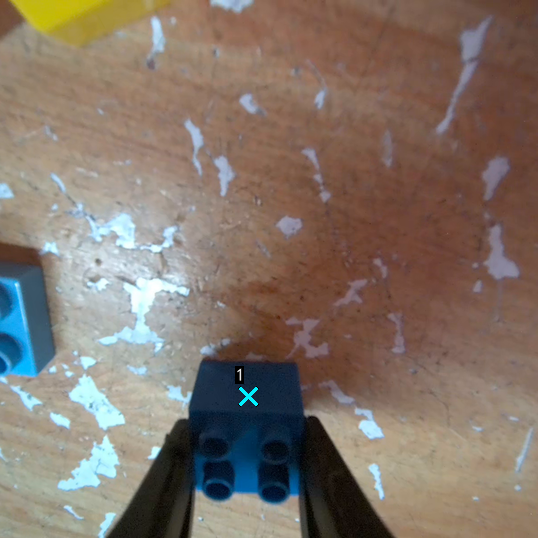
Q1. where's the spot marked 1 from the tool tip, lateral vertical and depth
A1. left: 0.000 m; up: 0.018 m; back: 0.002 m

